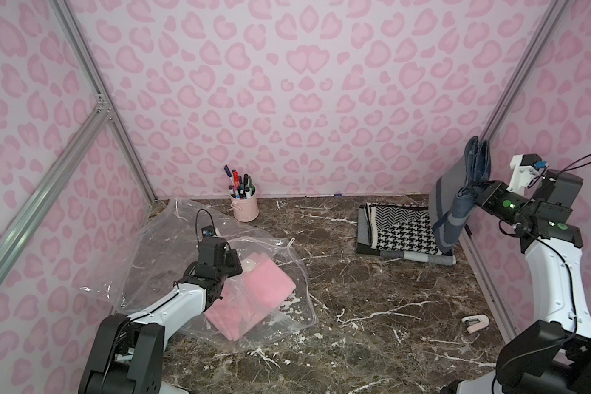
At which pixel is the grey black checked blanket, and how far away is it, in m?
(444, 260), 1.008 m
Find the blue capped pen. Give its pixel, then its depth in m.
(226, 169), 1.090 m
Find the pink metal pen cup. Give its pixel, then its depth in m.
(247, 211), 1.125 m
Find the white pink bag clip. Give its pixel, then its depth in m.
(475, 323), 0.887 m
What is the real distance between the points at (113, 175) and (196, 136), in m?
0.292
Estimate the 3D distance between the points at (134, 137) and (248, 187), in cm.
41.6
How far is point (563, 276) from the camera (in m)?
0.485
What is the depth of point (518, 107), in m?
0.935
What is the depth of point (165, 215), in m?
1.182
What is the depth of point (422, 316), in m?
0.927
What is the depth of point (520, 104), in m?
0.931
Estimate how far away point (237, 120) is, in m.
1.031
